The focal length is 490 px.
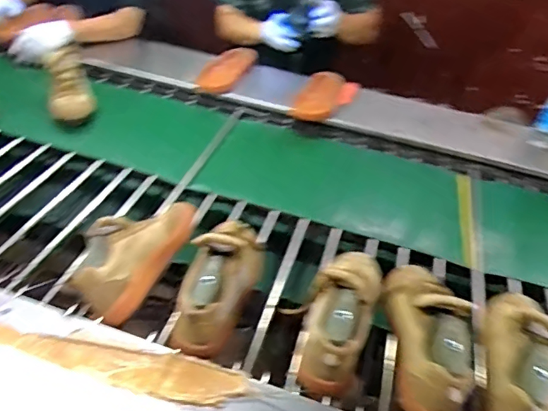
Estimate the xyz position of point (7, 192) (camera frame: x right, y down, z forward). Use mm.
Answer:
(-616, -31, 1100)

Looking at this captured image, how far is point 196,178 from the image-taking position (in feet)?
3.692

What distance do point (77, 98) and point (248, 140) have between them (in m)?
0.447

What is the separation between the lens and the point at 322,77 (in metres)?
1.418

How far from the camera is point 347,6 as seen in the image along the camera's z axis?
5.214ft

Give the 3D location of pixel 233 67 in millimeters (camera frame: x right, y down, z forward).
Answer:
(-122, -410, 1470)

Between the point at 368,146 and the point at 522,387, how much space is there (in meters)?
0.767

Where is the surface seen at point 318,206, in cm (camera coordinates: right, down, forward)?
(12.1, 0.4, 137.6)

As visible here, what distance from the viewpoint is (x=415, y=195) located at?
1.368m

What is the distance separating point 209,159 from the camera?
1.188m

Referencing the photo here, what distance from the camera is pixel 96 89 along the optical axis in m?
1.312

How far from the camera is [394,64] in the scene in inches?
90.08

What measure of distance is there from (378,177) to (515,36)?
1.293 m

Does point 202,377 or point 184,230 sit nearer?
point 202,377

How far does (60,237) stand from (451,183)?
3.189ft

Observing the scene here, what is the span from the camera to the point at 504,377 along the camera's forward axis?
734 millimetres

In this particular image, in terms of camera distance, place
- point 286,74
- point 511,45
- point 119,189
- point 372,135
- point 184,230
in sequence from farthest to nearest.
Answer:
point 511,45
point 286,74
point 372,135
point 119,189
point 184,230

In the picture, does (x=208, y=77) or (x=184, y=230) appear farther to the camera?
(x=208, y=77)

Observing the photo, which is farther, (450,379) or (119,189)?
(119,189)

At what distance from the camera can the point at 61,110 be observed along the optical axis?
1221 millimetres

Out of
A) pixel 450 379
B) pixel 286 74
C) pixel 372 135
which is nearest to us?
pixel 450 379

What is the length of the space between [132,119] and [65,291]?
0.530 metres

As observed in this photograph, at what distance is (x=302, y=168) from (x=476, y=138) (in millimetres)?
520
